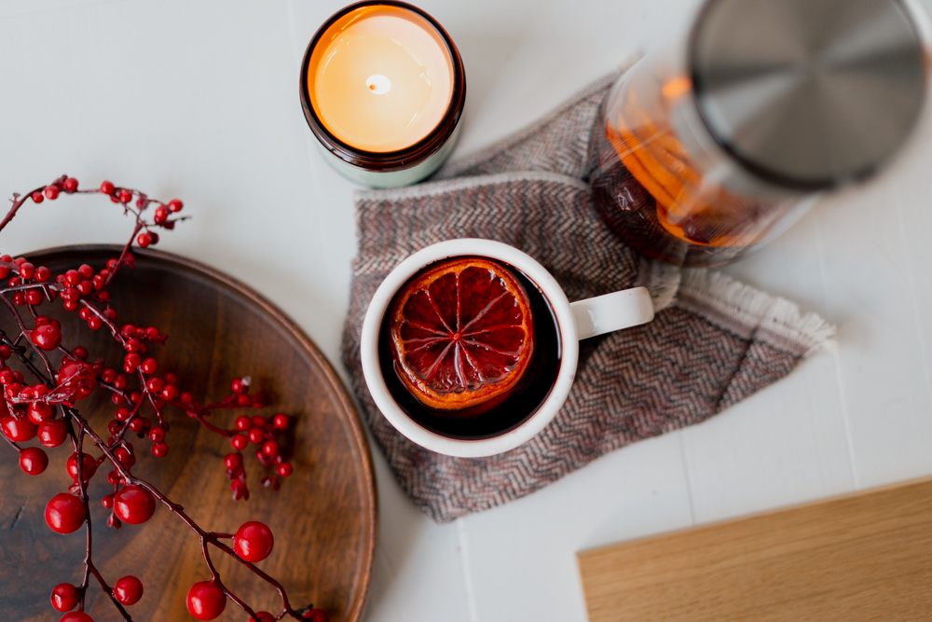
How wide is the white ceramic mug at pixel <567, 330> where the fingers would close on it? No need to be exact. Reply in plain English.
That'd be about 8 cm.
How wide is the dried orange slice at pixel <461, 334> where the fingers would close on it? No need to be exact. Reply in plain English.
6 cm
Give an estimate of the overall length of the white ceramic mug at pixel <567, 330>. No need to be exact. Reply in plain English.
Probably 11 cm.
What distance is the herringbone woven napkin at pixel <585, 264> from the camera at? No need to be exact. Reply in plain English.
35 cm from the camera.
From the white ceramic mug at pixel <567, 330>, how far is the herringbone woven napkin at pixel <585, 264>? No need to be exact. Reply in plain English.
Around 8 cm, point to point.
